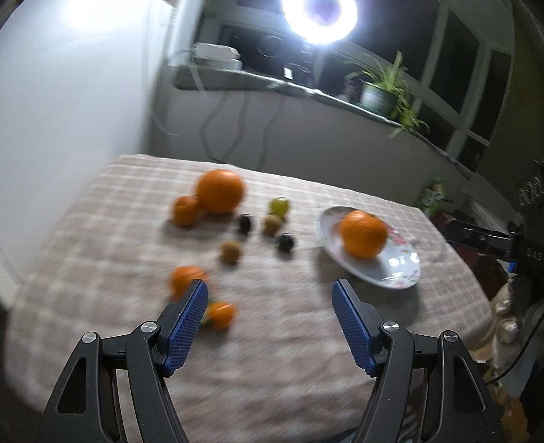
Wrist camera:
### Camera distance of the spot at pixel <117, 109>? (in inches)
Approximately 13.5 in

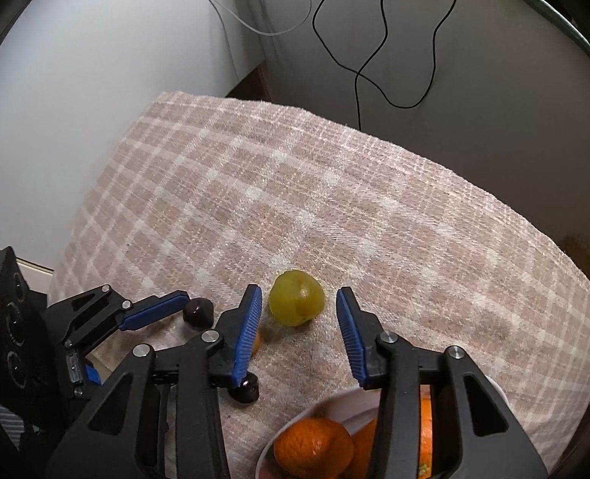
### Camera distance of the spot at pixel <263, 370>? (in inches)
Approximately 5.6 in

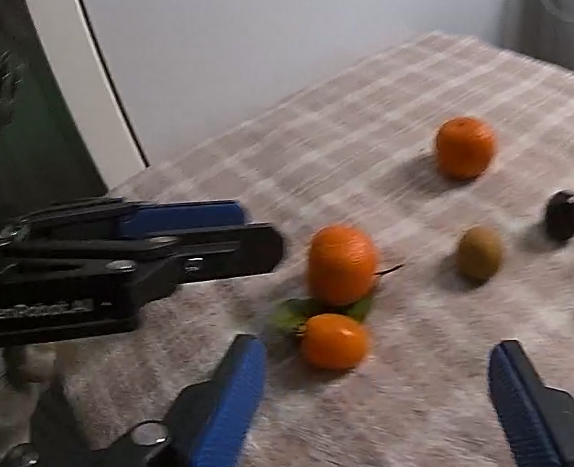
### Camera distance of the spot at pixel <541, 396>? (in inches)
Approximately 3.2 in

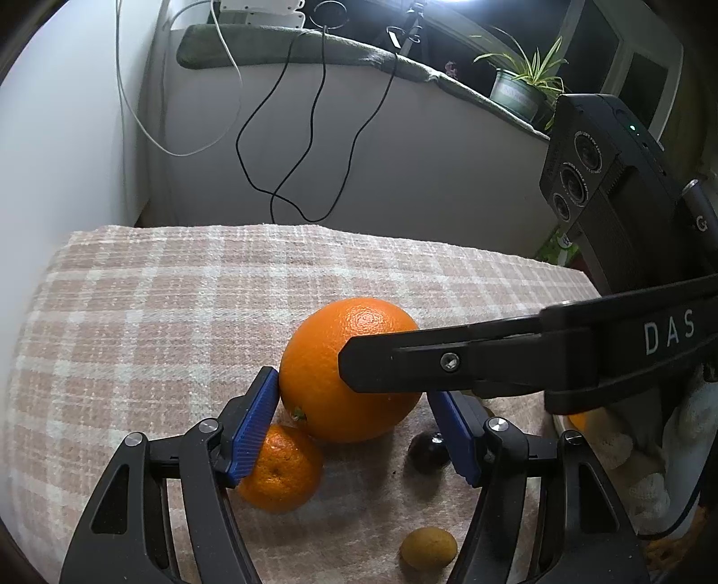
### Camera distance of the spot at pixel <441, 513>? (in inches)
Approximately 4.4 in

